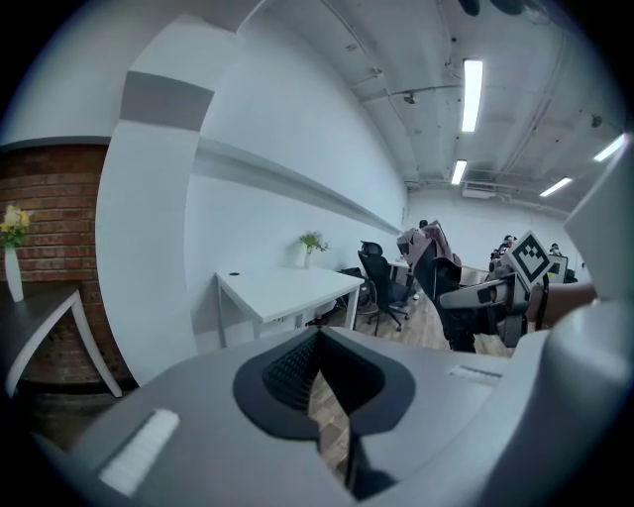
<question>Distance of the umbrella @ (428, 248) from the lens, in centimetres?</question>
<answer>About 21.6 centimetres from the camera.</answer>
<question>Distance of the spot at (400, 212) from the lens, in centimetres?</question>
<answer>About 350.8 centimetres from the camera.</answer>
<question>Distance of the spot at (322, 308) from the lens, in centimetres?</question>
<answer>About 177.1 centimetres from the camera.</answer>
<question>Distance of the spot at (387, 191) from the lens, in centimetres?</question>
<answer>About 257.7 centimetres from the camera.</answer>
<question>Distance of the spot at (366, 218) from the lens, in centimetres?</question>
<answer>About 227.1 centimetres from the camera.</answer>
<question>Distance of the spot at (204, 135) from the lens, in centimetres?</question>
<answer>About 50.8 centimetres from the camera.</answer>
